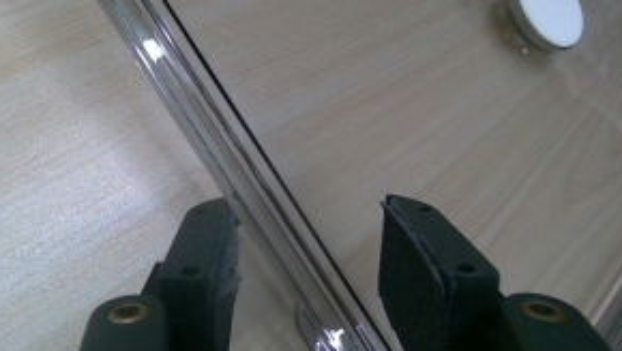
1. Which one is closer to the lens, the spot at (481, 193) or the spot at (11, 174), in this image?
Looks like the spot at (11, 174).
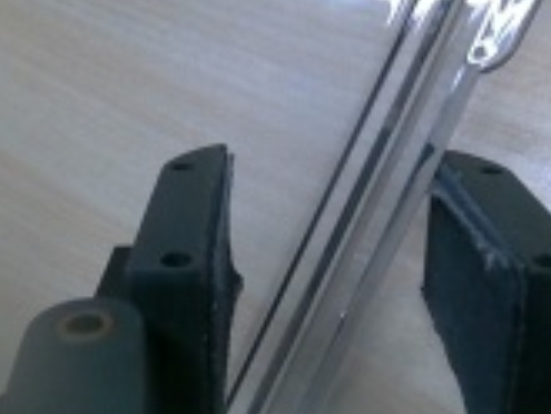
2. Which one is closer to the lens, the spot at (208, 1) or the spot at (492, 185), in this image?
Looks like the spot at (492, 185).
